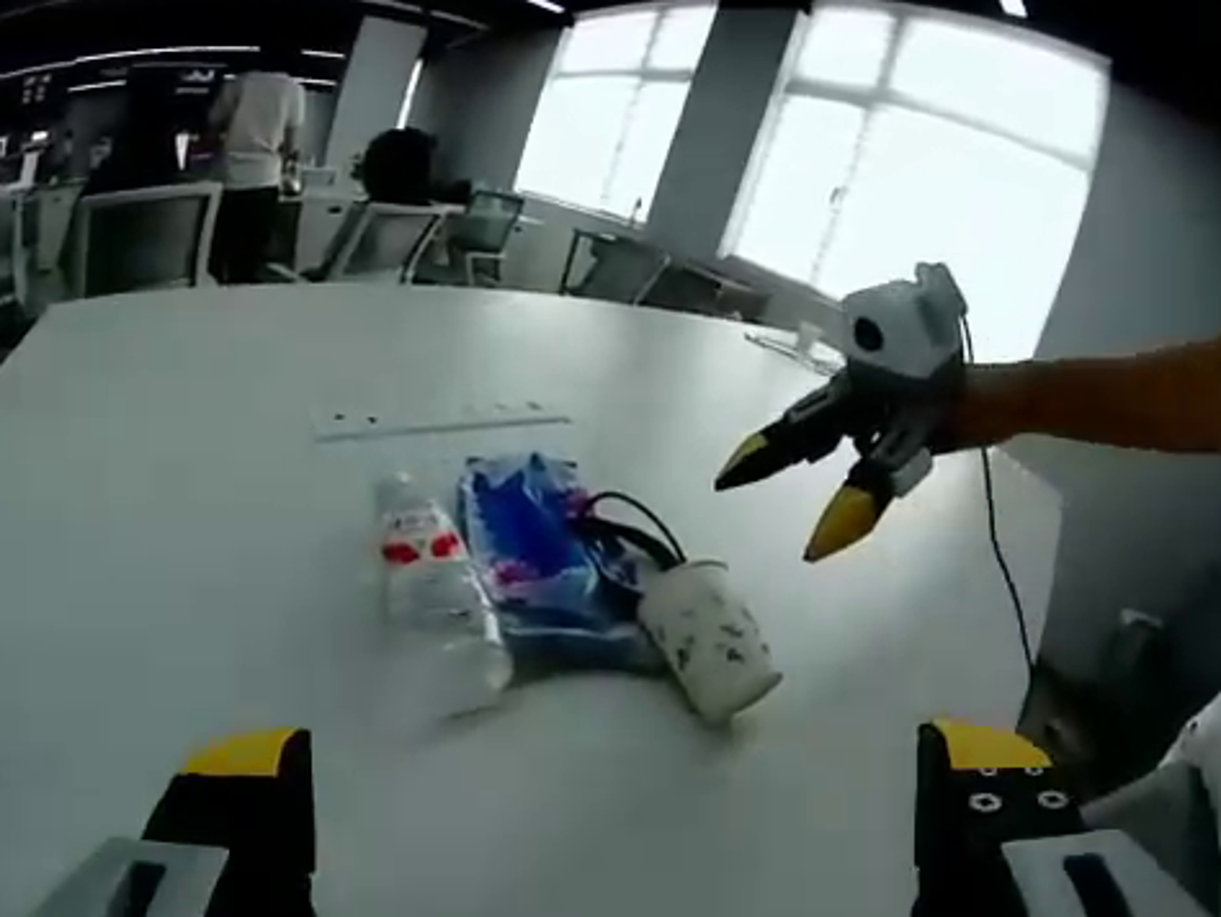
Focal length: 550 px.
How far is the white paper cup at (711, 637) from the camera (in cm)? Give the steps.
Real span: about 5.4 cm
Endpoints: (669, 660), (751, 617)
Apparent span = sqrt((751 - 669)^2 + (660 - 617)^2) = 93 px
Depth = focal length * real span / apparent span = 550 * 5.4 / 93 = 31.9 cm
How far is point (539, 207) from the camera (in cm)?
385.6
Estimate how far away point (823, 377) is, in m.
1.391
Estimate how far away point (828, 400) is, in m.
0.354
